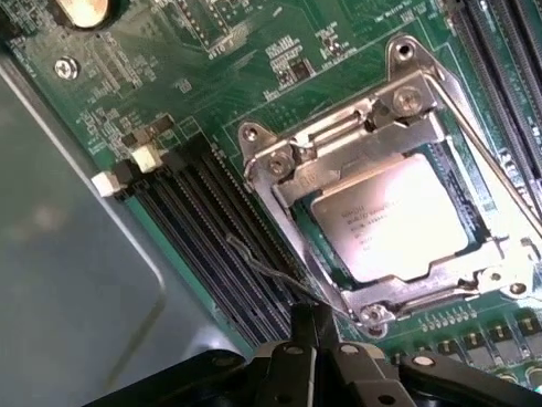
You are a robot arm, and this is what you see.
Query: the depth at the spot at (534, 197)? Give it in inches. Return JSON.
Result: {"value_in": 5.4}
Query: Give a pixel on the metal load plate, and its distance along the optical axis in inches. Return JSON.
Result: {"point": [368, 124], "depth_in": 5.4}
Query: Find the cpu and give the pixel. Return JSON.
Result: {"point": [395, 218]}
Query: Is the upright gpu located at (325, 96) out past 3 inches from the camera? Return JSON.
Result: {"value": null}
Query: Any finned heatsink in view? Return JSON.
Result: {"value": false}
